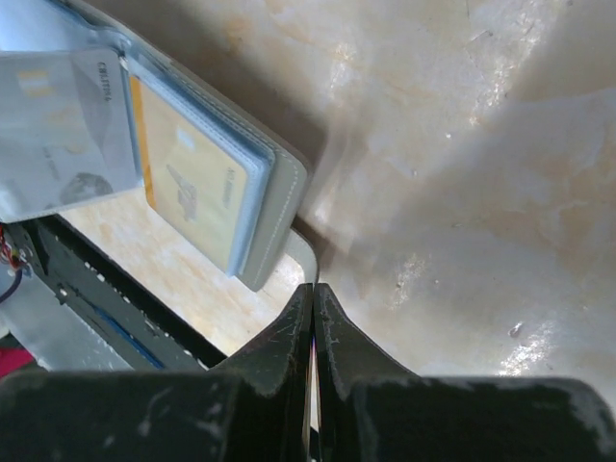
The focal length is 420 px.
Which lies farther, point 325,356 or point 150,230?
point 150,230

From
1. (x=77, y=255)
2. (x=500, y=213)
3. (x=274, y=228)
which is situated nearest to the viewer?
(x=500, y=213)

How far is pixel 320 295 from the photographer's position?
0.13m

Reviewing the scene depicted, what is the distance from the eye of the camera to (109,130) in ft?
0.55

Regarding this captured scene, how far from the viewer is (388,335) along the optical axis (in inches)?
6.68

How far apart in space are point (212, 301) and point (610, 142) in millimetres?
219

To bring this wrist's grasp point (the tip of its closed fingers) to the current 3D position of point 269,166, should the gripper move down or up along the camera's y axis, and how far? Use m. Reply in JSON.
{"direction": "up", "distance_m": 0.042}

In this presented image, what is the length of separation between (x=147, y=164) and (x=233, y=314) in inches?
4.25

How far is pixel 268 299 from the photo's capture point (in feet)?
0.71

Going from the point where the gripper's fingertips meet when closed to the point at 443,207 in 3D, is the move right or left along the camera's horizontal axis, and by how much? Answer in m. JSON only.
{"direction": "right", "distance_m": 0.039}

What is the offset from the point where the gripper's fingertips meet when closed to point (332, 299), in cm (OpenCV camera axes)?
(0.5, -0.1, -2.5)

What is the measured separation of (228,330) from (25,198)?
0.14 meters

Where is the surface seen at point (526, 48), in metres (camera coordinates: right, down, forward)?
(0.050, -0.042, 0.092)

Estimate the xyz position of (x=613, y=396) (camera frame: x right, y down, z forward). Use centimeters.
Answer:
(9.2, 5.0, 12.0)

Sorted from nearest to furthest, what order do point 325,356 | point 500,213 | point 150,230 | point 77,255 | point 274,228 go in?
point 325,356 < point 500,213 < point 274,228 < point 150,230 < point 77,255

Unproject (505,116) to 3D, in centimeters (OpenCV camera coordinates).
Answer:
(5.0, -2.9, 10.2)

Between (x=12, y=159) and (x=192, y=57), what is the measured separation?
0.08 m

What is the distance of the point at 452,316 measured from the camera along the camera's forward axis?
0.471ft

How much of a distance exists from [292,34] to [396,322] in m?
0.11

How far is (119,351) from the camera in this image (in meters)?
0.42

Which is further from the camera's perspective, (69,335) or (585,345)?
(69,335)

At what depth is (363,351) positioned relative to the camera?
3.39 inches

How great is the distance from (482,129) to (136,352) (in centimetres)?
37.7

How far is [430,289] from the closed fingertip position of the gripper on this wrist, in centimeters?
4.1

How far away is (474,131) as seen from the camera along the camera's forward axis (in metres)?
0.11

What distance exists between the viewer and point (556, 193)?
103mm

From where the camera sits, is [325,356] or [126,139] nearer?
[325,356]
